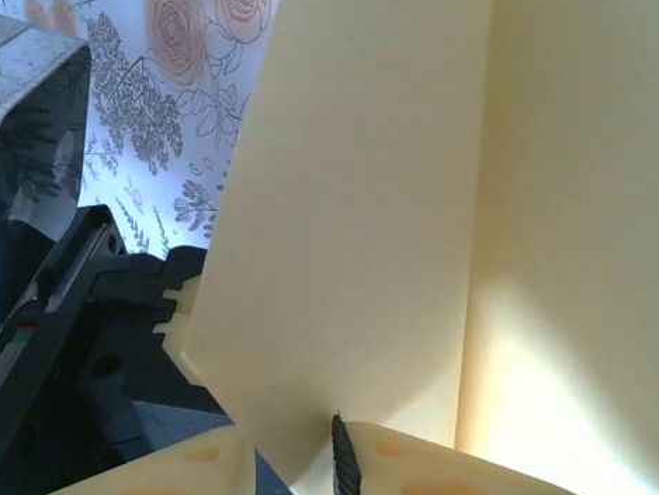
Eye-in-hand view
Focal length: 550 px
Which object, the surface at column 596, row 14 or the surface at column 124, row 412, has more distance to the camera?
the surface at column 124, row 412

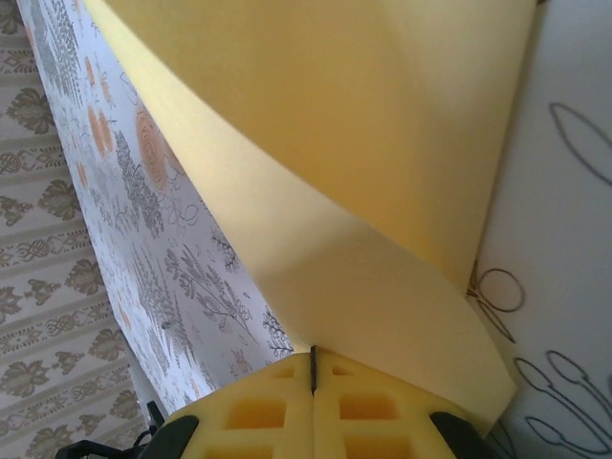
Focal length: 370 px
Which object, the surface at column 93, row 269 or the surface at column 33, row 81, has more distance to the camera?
the surface at column 93, row 269

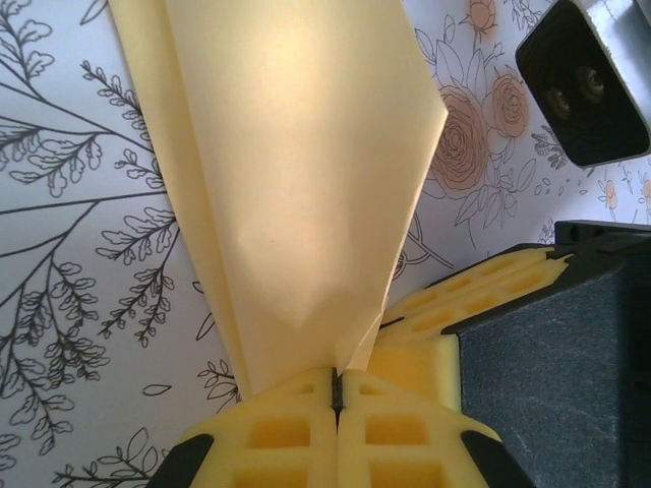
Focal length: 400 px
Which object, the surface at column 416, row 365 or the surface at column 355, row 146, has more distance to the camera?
the surface at column 355, row 146

